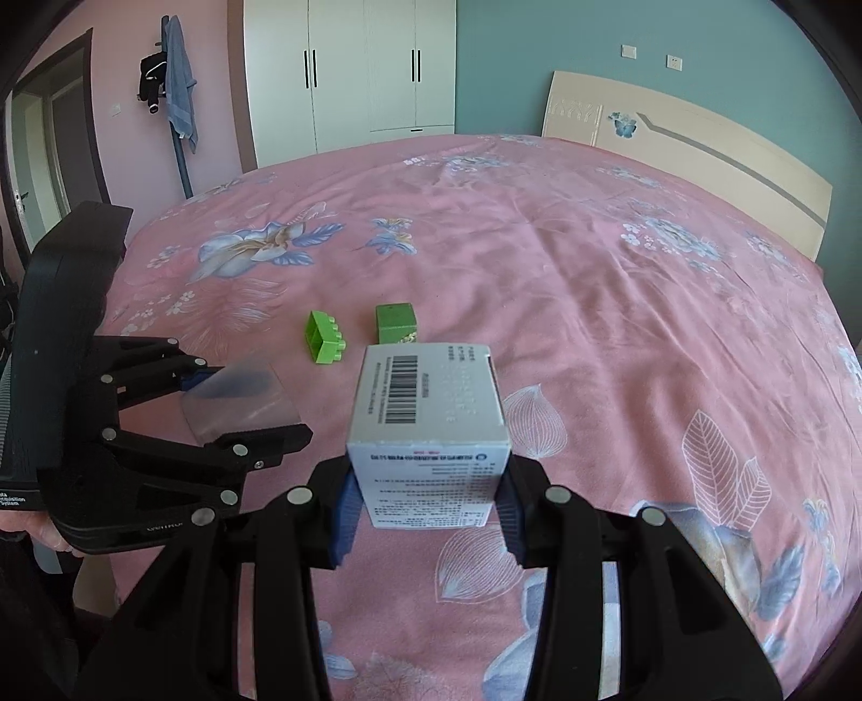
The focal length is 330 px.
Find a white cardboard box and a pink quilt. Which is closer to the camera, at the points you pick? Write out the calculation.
White cardboard box: pixel (429, 444), depth ≈ 8.0 cm
Pink quilt: pixel (674, 358), depth ≈ 24.2 cm
Compare the depths: 8.0 < 24.2
Answer: white cardboard box
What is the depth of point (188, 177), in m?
1.477
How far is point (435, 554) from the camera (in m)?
0.144
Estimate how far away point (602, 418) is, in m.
0.206
